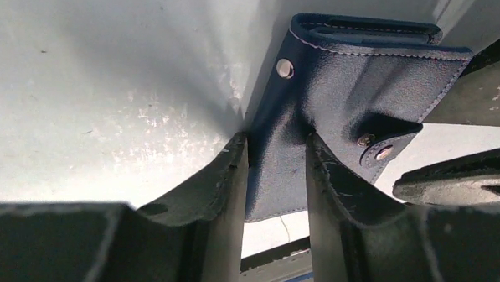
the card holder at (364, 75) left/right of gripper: right
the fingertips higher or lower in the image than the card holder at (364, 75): lower
